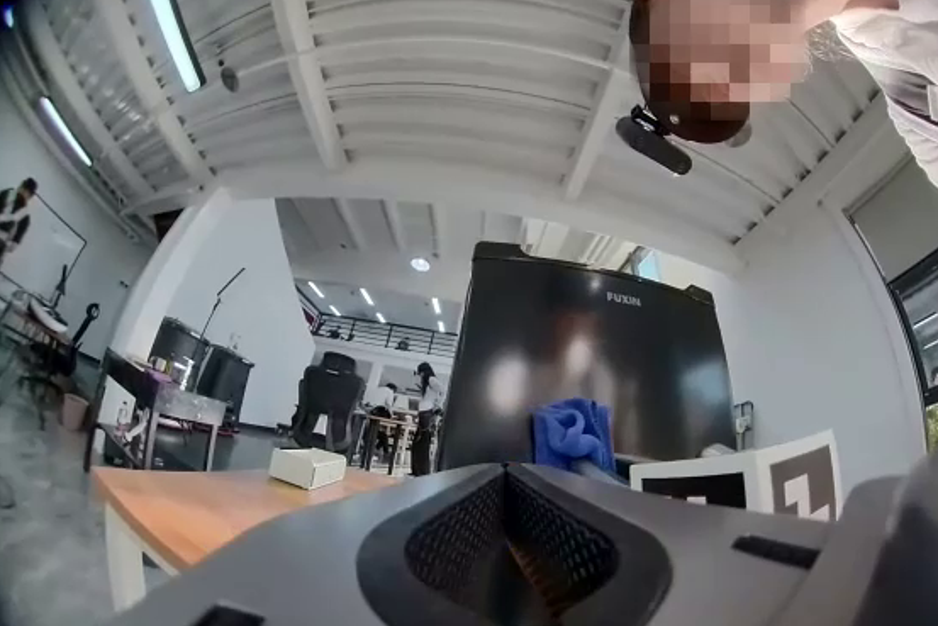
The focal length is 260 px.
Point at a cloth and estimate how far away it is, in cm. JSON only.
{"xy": [575, 435], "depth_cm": 21.7}
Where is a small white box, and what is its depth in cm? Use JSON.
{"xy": [306, 465], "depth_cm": 56.4}
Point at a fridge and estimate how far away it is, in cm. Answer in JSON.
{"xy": [582, 367], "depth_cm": 29.1}
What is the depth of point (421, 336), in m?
5.454
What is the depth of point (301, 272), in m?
4.576
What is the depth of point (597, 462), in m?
0.209
